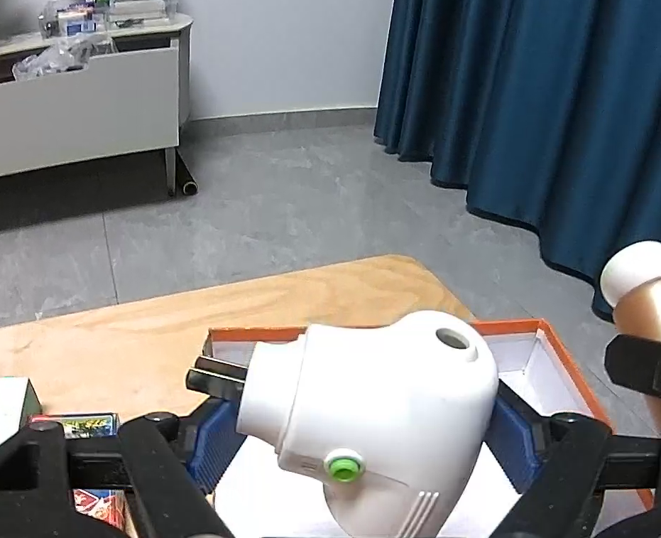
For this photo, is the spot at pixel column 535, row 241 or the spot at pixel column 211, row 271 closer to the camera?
spot at pixel column 211, row 271
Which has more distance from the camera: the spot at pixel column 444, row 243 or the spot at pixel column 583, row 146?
spot at pixel column 444, row 243
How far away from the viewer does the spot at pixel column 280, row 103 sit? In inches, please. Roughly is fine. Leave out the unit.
69
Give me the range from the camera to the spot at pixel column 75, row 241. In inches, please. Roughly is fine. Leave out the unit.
45
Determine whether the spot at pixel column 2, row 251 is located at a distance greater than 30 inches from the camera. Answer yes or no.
yes
